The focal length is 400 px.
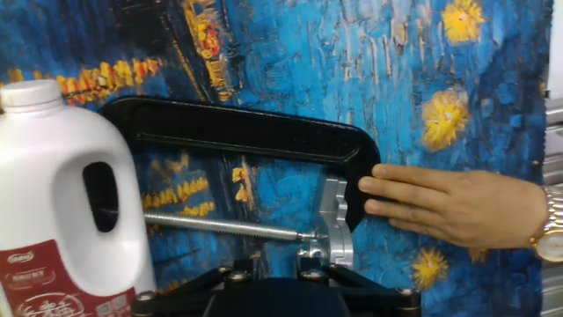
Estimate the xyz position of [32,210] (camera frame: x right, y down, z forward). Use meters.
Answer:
(-0.178, 0.040, 0.283)

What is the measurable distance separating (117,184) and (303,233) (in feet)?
0.627

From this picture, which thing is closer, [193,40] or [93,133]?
[93,133]

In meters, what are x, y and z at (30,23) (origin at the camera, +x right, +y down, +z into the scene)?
(-0.216, -0.112, 0.339)

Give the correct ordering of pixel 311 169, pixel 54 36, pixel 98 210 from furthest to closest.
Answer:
pixel 311 169 → pixel 98 210 → pixel 54 36

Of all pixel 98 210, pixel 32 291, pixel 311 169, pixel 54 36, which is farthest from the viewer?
pixel 311 169

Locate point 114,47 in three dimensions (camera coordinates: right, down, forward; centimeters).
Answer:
(-15.1, -9.5, 35.6)

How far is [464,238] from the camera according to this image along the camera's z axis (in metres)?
0.405

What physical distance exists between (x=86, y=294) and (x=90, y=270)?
0.018 meters

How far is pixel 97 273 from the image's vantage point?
329mm

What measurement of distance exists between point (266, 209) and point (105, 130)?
0.184 metres

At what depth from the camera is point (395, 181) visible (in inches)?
16.21

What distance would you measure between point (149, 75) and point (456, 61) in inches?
12.02

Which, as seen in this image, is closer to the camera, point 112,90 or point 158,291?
point 112,90

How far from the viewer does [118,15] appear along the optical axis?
0.348 meters

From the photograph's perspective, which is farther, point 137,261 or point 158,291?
point 158,291

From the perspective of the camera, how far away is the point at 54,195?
29.1cm

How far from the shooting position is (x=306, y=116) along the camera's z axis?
1.298ft

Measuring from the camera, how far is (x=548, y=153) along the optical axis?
46.8cm

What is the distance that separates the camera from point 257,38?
373 mm

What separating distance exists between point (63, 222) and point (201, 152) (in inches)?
5.44

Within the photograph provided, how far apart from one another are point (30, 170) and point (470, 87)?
0.409m

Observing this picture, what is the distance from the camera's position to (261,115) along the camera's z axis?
15.12 inches
